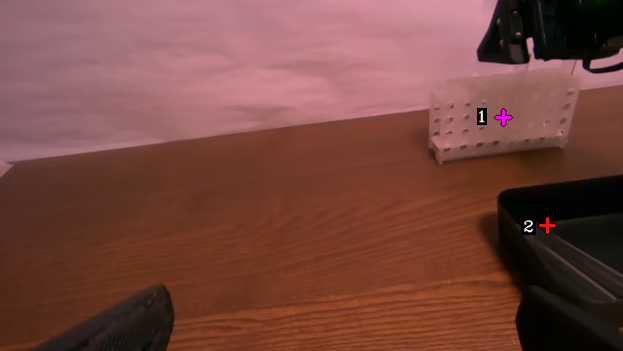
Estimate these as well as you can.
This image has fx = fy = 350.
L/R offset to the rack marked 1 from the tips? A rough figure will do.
right by 196 mm
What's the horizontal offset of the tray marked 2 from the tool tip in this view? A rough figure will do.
right by 195 mm
